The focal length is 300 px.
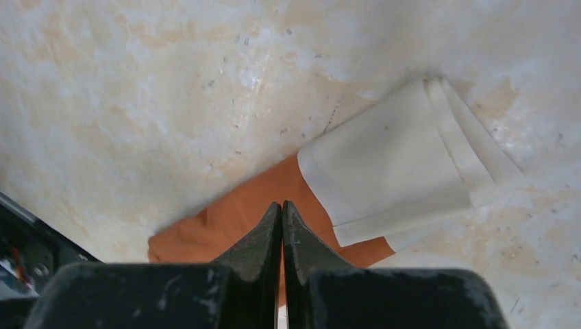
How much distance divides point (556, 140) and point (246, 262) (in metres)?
0.152

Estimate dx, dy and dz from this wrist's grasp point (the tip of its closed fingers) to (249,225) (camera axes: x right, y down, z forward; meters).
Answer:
(-0.024, 0.020, 0.055)

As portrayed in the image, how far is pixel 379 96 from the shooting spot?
160 mm

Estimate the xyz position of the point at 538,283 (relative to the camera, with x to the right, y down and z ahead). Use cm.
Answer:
(13.2, 6.2, 15.6)

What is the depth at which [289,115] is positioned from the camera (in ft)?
0.603

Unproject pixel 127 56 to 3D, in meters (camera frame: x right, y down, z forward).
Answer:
(-0.123, -0.083, 0.221)

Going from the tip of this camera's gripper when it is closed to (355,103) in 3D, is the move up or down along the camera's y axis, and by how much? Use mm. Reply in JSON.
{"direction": "up", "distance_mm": 56}

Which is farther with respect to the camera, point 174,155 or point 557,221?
point 174,155

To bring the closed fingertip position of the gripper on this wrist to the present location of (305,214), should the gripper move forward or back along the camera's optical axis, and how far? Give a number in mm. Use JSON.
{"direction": "forward", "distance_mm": 33}

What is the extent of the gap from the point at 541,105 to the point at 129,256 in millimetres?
342

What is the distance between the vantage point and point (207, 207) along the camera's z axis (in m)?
0.220

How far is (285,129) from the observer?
7.39 inches

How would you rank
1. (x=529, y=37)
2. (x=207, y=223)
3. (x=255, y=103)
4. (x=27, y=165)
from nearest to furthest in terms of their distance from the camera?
(x=529, y=37)
(x=255, y=103)
(x=207, y=223)
(x=27, y=165)

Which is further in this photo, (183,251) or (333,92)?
(183,251)

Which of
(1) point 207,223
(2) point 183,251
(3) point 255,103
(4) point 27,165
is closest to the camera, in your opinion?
(3) point 255,103

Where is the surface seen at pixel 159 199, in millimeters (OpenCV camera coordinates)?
(-112, 29, 253)

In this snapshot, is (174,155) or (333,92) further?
(174,155)

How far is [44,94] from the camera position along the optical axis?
0.273 metres

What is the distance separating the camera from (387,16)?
0.147m

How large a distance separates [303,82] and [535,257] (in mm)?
156

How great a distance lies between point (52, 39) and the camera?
247mm

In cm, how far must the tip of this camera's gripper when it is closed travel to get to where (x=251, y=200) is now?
5.3

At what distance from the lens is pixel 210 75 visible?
197 millimetres

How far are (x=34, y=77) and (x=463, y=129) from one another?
1.156ft

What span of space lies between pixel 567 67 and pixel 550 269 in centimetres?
10.1

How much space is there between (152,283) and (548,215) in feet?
0.601

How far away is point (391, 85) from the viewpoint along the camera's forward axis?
156 millimetres
